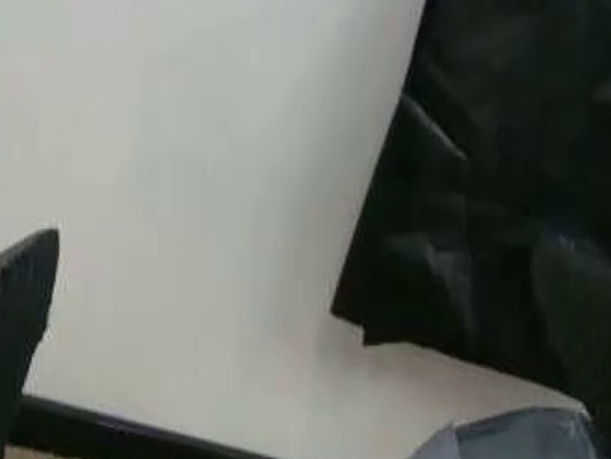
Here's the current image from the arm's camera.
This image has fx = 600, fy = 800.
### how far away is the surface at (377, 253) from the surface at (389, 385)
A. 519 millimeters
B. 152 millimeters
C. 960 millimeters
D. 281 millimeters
B

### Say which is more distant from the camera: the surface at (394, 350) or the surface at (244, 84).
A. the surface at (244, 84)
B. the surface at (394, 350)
B

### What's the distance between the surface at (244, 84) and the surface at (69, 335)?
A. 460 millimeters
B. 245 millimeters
B

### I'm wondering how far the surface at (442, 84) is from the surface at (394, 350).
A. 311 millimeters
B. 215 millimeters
B

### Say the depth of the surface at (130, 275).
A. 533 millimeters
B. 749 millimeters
A

